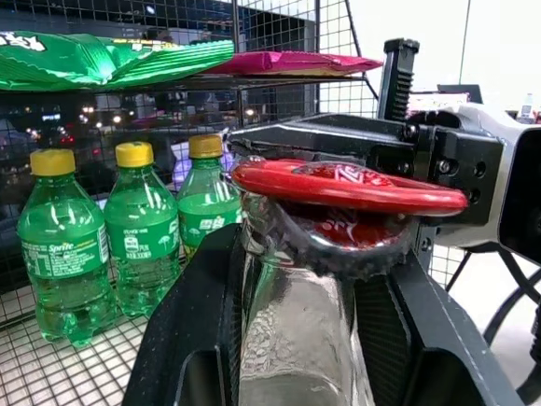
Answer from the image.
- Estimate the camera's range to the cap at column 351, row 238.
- 5.9 centimetres.
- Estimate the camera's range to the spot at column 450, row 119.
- 14.2 centimetres.
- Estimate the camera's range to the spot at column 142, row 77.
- 16.8 centimetres.
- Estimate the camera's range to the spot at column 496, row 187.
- 13.0 centimetres.
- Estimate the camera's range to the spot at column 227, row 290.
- 6.7 centimetres.
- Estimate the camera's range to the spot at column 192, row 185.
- 33.5 centimetres.
